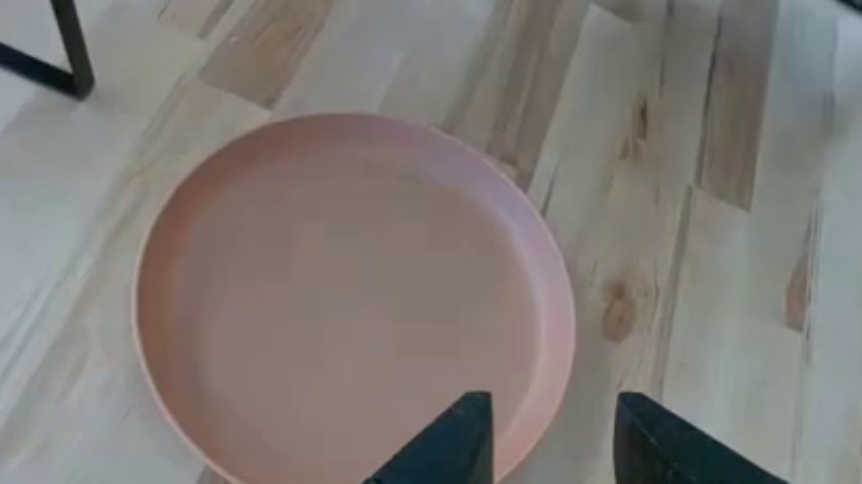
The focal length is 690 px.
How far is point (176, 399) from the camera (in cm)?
26.4
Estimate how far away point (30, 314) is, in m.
0.269
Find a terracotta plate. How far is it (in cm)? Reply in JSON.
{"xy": [355, 286], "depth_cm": 31.7}
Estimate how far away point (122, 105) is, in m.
0.312
